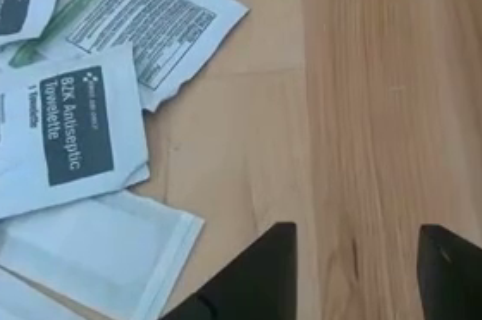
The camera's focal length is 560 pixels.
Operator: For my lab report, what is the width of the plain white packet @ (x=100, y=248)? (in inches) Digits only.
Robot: 1.2
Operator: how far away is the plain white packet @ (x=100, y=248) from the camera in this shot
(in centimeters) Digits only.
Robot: 15.7
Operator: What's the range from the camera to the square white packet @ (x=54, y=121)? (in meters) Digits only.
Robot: 0.175
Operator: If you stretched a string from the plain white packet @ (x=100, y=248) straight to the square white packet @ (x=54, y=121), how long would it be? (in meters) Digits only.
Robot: 0.046
